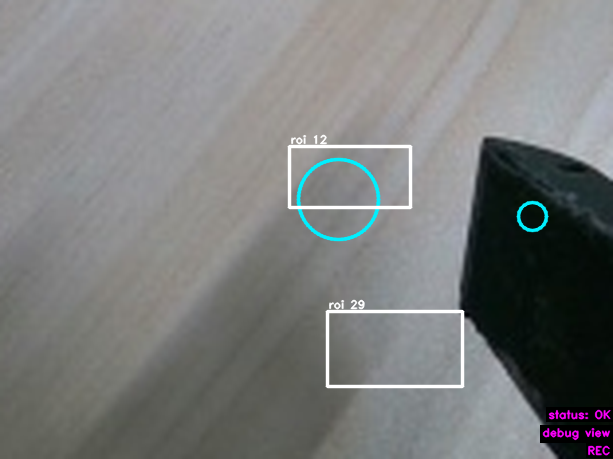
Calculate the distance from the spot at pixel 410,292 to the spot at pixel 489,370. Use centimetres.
It's about 1.6 centimeters.
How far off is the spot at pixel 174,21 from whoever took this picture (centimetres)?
Roughly 13.0 centimeters.
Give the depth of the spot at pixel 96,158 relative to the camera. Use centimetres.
Looks like 12.1 centimeters.
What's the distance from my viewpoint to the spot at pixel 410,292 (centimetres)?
The depth is 13.2 centimeters.
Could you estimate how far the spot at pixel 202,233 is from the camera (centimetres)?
Roughly 12.4 centimeters.
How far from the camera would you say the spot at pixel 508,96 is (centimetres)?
14.6 centimeters, roughly.
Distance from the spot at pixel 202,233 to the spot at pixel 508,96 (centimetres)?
The distance is about 5.7 centimeters.
